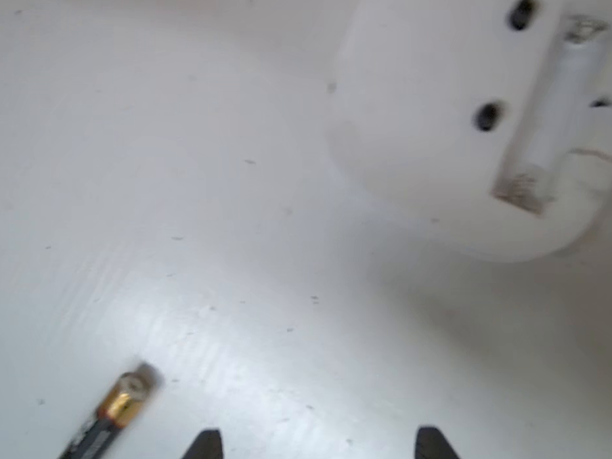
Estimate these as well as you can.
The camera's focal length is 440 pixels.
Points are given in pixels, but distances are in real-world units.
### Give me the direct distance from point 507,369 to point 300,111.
roughly 12.0cm

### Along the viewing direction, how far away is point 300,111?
roughly 17.5cm

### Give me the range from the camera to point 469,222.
roughly 16.5cm

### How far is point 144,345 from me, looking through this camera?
roughly 18.5cm

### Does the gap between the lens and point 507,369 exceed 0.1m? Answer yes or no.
yes

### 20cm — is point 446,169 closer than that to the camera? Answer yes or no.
yes

